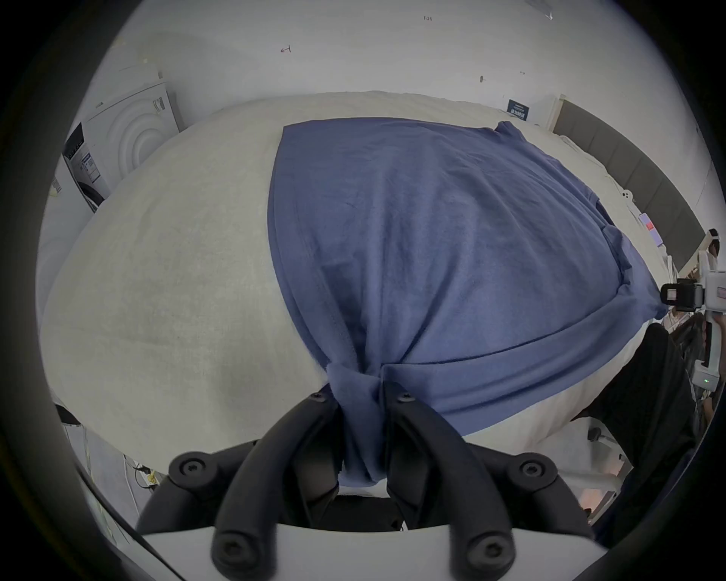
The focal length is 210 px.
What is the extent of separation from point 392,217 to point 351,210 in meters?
0.040

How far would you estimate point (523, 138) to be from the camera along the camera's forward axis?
30.8 cm

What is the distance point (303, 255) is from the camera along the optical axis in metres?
0.165

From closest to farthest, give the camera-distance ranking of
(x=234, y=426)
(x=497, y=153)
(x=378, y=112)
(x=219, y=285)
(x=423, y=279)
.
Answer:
1. (x=234, y=426)
2. (x=219, y=285)
3. (x=423, y=279)
4. (x=497, y=153)
5. (x=378, y=112)

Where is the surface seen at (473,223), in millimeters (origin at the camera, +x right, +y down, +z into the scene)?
(116, -72, 201)

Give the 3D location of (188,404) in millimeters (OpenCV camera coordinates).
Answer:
(-106, 69, 89)

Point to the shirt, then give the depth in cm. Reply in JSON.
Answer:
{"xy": [432, 236], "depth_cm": 18.9}

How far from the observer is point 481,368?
141 mm

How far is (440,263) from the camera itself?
17.7 centimetres

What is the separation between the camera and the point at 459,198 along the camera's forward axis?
0.711ft

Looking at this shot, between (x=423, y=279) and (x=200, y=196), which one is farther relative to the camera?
(x=200, y=196)

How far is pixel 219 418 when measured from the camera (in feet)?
0.293

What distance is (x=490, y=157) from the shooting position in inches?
11.48

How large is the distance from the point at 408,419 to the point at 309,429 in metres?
0.040

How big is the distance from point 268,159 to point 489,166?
13.01 inches

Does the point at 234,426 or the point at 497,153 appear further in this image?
the point at 497,153

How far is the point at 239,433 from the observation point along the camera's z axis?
87 millimetres

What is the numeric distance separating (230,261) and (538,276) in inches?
11.17
